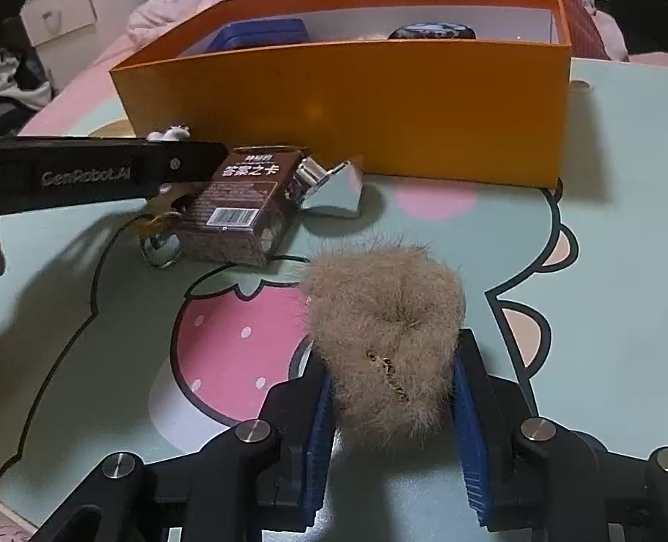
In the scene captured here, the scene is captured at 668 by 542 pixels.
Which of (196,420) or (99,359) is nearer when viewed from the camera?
(196,420)

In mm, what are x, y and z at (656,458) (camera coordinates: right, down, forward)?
(56, 36, 61)

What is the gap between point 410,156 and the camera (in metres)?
0.19

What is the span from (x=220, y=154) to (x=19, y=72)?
1681 millimetres

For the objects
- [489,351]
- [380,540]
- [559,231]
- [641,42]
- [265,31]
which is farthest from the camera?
[641,42]

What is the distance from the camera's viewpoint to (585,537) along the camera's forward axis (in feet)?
0.16

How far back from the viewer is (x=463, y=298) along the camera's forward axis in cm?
11.5

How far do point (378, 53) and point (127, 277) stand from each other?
146 mm

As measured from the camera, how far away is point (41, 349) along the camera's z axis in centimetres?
17.4

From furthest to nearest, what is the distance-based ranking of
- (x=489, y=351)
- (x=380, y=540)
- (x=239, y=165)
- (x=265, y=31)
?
(x=265, y=31)
(x=239, y=165)
(x=489, y=351)
(x=380, y=540)

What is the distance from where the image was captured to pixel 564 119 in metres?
0.15

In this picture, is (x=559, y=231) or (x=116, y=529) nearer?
(x=116, y=529)

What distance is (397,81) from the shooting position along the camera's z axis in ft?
0.55

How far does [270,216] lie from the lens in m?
0.18

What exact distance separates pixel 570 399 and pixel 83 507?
0.13 meters

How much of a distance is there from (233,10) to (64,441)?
29.6cm

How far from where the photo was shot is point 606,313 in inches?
5.26

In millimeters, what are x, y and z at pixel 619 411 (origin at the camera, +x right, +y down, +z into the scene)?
(82, 44, 110)

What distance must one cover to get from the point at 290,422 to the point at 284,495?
0.058 feet

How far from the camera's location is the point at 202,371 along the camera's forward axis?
0.503ft

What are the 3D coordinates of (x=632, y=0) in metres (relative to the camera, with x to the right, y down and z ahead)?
(0.649, -0.596, 0.707)

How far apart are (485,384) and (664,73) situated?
0.979 feet
